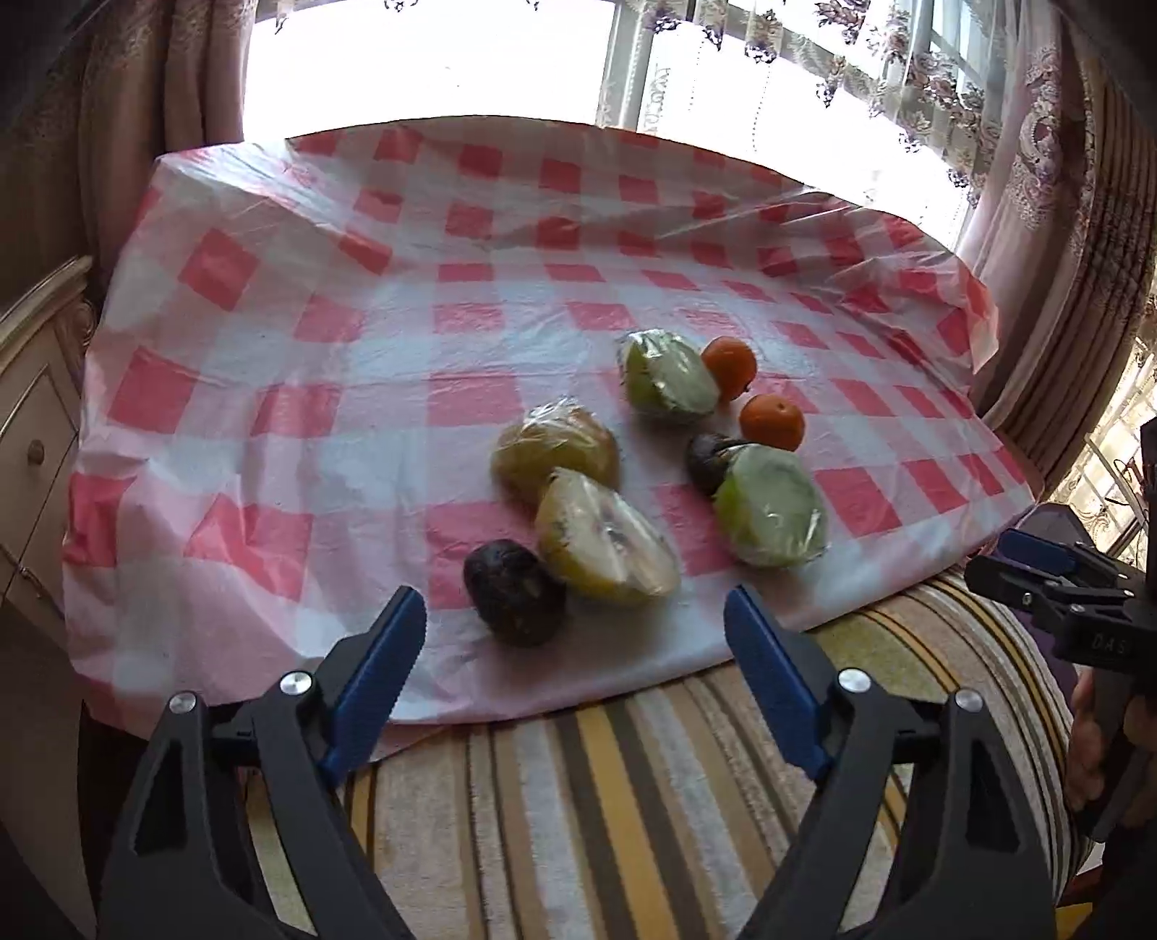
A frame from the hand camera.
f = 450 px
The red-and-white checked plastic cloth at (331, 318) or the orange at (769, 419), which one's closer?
The orange.

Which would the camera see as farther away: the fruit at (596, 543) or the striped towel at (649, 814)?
The fruit.

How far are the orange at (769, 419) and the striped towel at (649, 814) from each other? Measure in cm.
21.2 cm.

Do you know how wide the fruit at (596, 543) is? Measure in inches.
2.4 in.

